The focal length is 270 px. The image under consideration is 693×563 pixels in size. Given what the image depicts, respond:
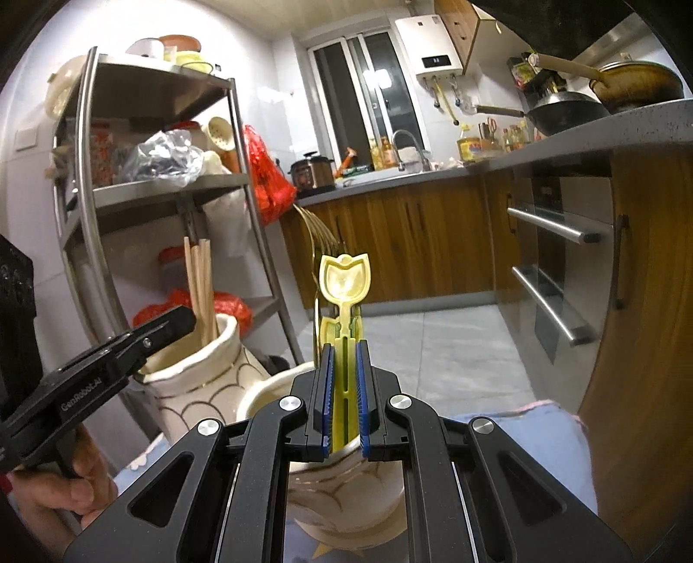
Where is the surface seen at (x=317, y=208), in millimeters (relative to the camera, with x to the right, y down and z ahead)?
(-173, -451, 1500)

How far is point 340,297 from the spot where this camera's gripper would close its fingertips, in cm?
3.2

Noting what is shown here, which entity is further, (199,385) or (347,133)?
(347,133)

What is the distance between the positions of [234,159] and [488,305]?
5.181ft

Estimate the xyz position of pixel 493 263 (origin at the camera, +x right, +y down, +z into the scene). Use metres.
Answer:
(0.806, -0.127, 1.310)

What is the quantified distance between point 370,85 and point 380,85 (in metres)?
0.08

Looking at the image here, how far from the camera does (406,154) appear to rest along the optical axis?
5.461 ft

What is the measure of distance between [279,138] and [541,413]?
2.02 m

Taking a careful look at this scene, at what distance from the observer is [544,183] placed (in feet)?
1.63

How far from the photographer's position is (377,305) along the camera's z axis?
161.0 centimetres

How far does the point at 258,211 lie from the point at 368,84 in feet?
5.69

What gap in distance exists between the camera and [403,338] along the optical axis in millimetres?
1344

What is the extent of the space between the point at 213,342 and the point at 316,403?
0.08m

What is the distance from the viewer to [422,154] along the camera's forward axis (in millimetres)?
1625

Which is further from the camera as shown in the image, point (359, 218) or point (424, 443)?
point (359, 218)

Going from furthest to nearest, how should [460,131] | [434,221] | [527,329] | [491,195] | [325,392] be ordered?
[460,131] → [434,221] → [491,195] → [527,329] → [325,392]

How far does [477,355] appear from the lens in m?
1.04

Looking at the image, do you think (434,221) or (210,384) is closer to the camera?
(210,384)

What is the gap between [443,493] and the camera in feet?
0.14

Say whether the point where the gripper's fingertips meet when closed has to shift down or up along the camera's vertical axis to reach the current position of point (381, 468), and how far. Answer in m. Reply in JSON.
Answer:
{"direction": "down", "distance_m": 0.049}

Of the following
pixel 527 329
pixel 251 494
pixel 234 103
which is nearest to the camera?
pixel 251 494

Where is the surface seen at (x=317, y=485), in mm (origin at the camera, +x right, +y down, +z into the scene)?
(-13, 86, 92)

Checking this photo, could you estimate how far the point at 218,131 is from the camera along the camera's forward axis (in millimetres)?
1051

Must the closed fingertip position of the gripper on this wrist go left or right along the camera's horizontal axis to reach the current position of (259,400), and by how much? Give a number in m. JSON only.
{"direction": "left", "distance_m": 0.051}

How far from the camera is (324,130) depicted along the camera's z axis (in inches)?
75.09

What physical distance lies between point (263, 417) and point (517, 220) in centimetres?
98.6

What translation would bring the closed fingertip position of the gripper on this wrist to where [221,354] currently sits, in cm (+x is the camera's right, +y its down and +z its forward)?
(-6.9, 0.0, 0.1)
